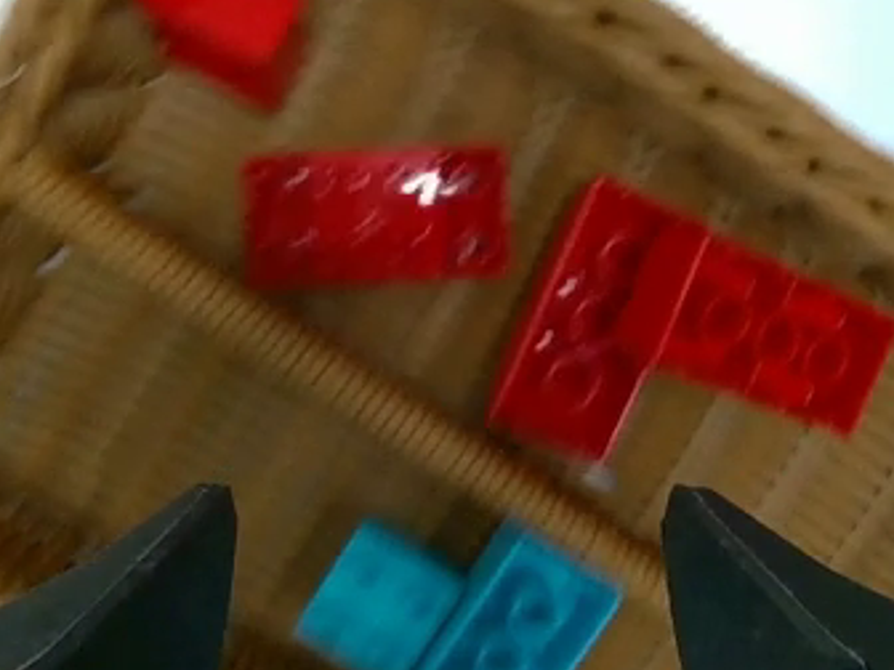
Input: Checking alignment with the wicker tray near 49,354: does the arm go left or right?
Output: left
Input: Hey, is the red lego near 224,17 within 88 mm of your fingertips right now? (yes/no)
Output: no
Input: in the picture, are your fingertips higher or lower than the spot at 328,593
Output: higher
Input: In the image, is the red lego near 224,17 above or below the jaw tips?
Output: above
